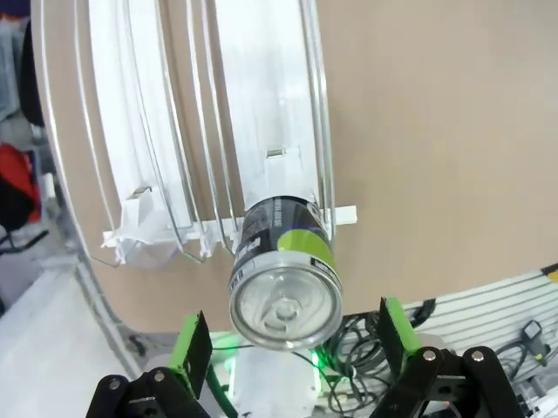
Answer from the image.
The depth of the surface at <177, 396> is 3 inches.
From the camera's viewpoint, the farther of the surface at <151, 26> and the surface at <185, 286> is the surface at <185, 286>.
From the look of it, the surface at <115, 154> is 10 inches from the camera.
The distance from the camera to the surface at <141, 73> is 9 inches.
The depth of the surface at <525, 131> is 10 inches.
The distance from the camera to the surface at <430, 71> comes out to 9 inches.
